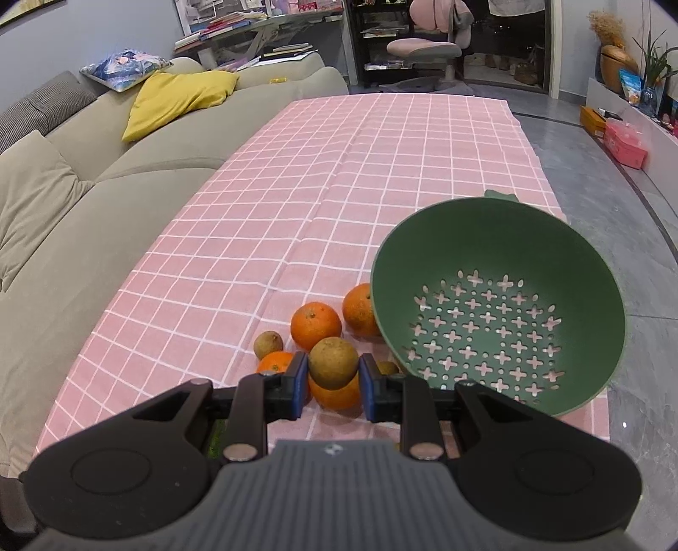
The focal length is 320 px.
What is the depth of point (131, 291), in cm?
37.8
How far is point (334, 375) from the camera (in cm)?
13.2
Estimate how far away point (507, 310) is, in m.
0.266
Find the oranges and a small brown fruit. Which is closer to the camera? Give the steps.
Oranges: pixel (315, 324), depth ≈ 25.4 cm
Small brown fruit: pixel (333, 362), depth ≈ 13.2 cm
Depths: 13.2 < 25.4
Closer: small brown fruit
